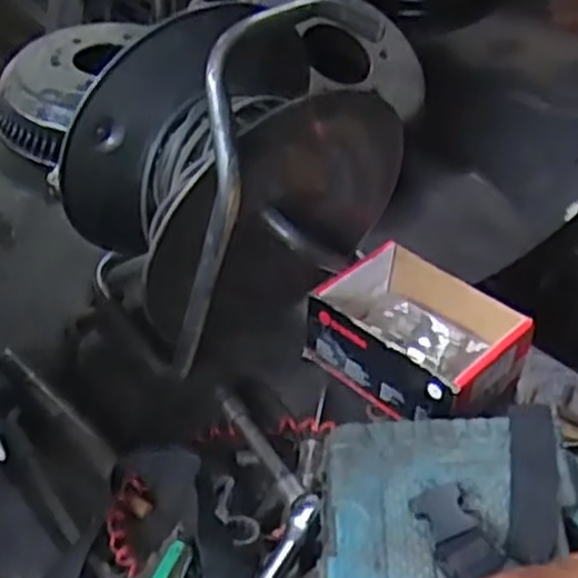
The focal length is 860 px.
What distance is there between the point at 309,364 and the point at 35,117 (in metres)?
0.467

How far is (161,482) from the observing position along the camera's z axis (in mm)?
707

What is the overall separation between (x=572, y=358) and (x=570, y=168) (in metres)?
0.368

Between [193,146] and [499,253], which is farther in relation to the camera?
[499,253]

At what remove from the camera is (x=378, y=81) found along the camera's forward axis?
3.451 ft

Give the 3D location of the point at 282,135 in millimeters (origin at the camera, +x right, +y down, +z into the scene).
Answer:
(-5, -126, 696)

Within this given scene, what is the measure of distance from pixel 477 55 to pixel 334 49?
38.7cm

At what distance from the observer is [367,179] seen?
2.770 feet

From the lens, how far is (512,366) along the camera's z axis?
783 mm

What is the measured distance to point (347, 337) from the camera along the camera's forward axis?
0.784 m

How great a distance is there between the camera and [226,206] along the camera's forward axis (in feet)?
2.048

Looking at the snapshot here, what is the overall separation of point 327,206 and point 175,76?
25.8cm

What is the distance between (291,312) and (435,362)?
15.9cm

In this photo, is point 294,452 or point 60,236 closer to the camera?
point 294,452

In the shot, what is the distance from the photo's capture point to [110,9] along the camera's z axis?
7.129 ft

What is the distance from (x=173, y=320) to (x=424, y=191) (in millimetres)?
456

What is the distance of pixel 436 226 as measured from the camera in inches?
40.75

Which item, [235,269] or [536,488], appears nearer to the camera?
[536,488]

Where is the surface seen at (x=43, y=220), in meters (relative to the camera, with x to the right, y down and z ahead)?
(-0.283, -0.079, 0.973)

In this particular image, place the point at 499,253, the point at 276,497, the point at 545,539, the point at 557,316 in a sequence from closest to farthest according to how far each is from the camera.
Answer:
1. the point at 545,539
2. the point at 276,497
3. the point at 499,253
4. the point at 557,316

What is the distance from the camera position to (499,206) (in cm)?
110.7

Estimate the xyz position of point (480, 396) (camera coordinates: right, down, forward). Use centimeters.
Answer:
(16.7, 9.4, 76.2)

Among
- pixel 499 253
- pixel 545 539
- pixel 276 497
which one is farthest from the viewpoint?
pixel 499 253
